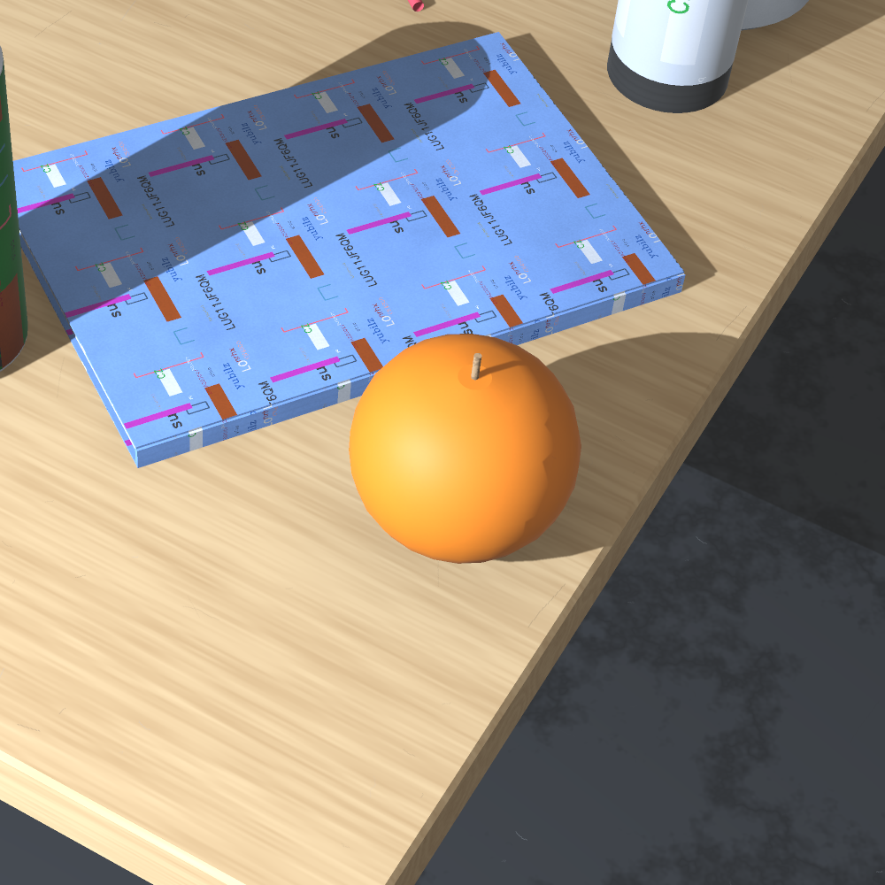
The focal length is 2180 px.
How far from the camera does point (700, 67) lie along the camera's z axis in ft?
2.906

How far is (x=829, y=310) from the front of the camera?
1.945 m

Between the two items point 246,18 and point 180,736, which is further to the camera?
point 246,18

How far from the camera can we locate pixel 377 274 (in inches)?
32.05

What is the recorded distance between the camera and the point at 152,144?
0.850 meters

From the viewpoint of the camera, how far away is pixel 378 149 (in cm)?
85.9

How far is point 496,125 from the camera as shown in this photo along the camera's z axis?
0.874 metres

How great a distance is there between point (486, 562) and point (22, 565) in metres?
0.156

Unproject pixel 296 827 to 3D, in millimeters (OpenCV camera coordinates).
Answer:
(-45, 119, 672)

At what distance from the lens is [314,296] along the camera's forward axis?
0.804 metres

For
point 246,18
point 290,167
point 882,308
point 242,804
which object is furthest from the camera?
point 882,308

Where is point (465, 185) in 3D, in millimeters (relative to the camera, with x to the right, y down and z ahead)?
(9, -100, 849)

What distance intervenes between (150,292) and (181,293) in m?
0.012

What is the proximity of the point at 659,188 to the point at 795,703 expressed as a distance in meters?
0.871

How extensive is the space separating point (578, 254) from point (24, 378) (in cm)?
21.3

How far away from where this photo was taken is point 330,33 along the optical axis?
3.011 ft

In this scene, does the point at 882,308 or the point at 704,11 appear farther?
the point at 882,308
